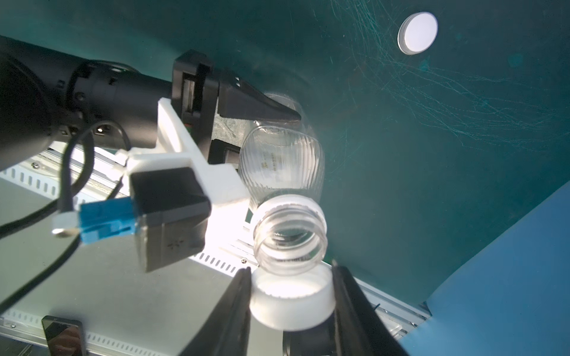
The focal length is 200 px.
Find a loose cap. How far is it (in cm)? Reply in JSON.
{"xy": [418, 32], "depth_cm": 23.7}
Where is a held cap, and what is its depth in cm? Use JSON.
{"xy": [291, 303], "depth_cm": 7.6}
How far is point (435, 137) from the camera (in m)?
0.297
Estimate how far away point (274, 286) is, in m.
0.079
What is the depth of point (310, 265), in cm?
8.4
